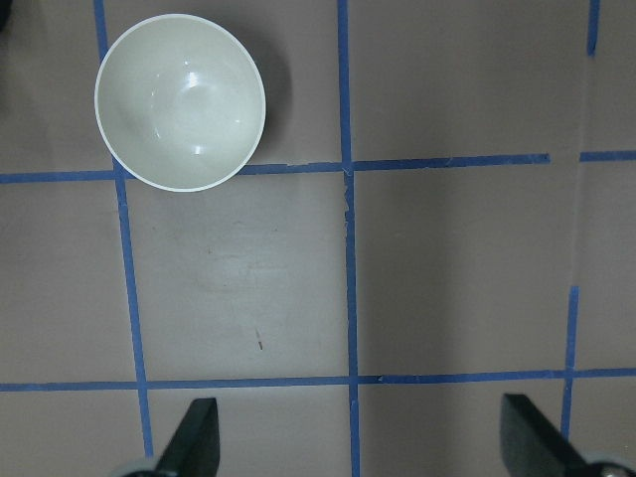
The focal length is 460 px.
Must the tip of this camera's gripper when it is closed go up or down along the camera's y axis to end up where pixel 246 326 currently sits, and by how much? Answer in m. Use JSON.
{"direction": "down", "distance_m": 0.039}

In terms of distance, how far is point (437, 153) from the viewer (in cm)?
47.6

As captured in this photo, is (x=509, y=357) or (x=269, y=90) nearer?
(x=269, y=90)

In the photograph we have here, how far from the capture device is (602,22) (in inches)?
17.70

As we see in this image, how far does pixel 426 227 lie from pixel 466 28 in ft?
0.658

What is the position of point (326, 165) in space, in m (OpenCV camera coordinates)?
(0.006, -0.078, 0.481)

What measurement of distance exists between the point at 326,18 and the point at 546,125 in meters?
0.246

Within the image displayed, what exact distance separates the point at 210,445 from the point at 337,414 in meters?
0.422

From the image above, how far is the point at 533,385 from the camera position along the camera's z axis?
0.519 meters

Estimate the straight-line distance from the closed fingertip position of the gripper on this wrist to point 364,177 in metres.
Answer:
0.346

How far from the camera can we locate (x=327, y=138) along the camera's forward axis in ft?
1.561

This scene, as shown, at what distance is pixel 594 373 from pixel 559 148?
25.5cm

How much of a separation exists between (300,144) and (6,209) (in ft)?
1.064

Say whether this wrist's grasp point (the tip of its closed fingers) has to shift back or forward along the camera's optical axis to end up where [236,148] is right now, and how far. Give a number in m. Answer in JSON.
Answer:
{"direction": "forward", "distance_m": 0.299}

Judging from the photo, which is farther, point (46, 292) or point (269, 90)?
point (46, 292)

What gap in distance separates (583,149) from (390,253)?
224mm

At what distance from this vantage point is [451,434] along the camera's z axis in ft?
1.747

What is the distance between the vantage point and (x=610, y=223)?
485 mm

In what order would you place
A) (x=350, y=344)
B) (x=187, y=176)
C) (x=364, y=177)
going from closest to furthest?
(x=187, y=176)
(x=364, y=177)
(x=350, y=344)

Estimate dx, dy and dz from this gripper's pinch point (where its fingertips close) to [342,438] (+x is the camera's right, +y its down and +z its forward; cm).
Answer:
(1.3, 17.3, 37.6)

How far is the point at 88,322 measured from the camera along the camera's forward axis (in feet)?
1.693

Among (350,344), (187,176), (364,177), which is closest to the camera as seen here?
(187,176)

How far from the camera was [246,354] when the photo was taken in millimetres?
520

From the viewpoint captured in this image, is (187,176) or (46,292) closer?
(187,176)

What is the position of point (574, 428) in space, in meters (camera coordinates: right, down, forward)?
(0.292, 0.217, 0.528)

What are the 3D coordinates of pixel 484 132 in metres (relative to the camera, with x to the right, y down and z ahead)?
(0.167, -0.110, 0.471)

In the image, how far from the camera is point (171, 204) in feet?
1.613
